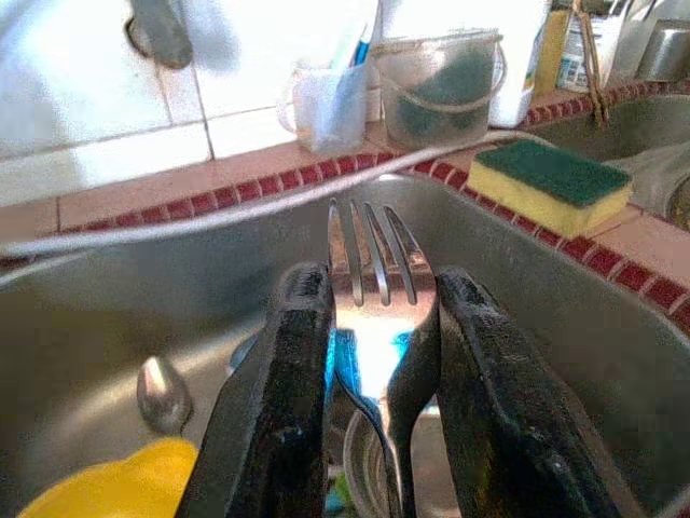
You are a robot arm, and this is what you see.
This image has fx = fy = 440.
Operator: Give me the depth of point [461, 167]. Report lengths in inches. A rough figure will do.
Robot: about 15 inches
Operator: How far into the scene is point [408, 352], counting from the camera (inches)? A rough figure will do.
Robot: about 4 inches
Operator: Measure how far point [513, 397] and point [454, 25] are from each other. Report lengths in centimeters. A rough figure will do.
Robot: about 47 centimeters
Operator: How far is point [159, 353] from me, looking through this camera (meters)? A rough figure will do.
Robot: about 0.37 meters
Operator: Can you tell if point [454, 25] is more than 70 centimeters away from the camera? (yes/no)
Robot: no
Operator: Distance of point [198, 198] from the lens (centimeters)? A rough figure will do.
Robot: about 35 centimeters
